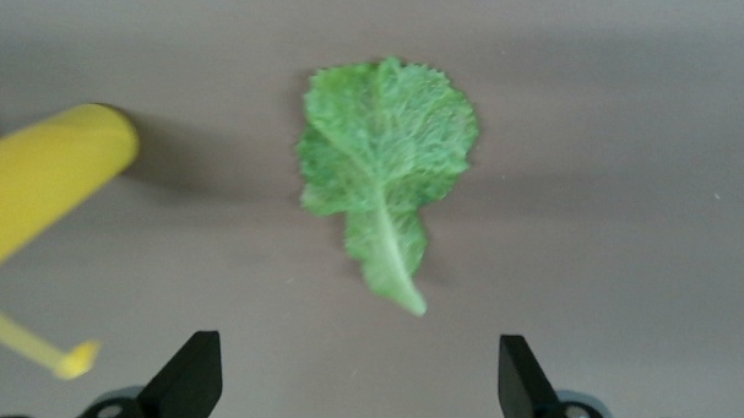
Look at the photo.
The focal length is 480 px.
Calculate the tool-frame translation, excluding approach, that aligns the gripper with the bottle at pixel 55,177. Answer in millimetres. left by 156 mm and up by 49 mm
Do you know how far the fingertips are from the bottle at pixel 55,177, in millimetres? 180 mm
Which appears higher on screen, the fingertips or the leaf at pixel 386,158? the leaf at pixel 386,158
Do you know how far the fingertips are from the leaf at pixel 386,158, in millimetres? 154 mm
